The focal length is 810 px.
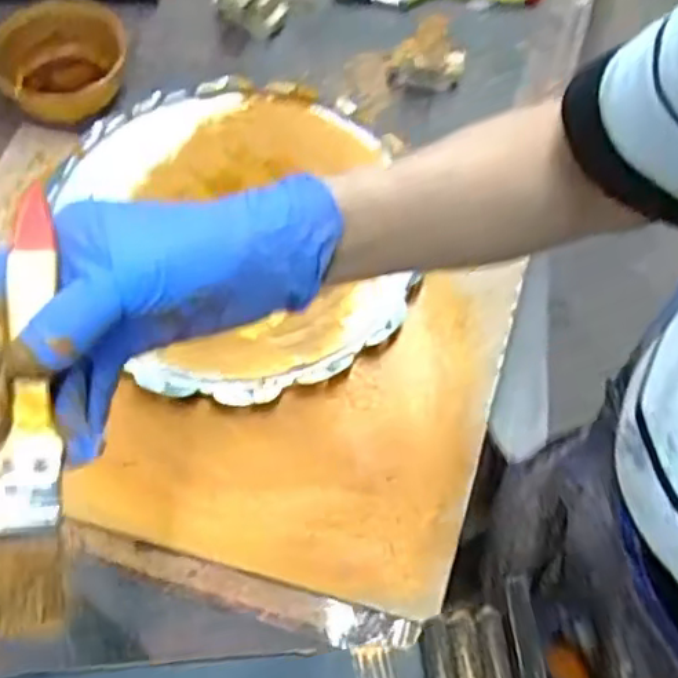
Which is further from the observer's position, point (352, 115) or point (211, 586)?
point (352, 115)

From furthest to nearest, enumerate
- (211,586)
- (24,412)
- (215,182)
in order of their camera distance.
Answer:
(215,182) → (211,586) → (24,412)

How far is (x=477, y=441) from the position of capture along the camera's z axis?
0.576 meters

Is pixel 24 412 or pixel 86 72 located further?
pixel 86 72

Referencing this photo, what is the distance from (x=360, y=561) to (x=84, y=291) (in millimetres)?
312

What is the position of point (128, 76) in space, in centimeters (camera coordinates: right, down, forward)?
(-18.6, -23.0, 73.2)

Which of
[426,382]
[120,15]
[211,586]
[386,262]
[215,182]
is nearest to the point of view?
[386,262]

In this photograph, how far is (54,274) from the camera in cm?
28.7

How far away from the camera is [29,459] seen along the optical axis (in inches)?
11.11

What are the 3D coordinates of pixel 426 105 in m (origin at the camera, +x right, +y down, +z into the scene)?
(0.076, -0.203, 0.724)

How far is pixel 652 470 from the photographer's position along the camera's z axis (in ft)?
0.886

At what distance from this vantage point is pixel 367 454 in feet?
1.863

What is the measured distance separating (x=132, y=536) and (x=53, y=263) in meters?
0.296

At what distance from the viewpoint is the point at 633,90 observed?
32.4 cm

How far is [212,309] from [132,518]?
0.275 m

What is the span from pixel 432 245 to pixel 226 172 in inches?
13.54

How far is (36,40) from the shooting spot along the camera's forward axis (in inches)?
28.42

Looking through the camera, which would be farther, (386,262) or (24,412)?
(386,262)

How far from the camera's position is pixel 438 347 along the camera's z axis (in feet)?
2.018

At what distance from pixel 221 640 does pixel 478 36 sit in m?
0.560

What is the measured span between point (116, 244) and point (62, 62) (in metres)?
0.535

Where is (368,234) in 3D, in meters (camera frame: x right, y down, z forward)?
(0.013, -0.045, 0.357)

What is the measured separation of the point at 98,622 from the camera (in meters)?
0.506
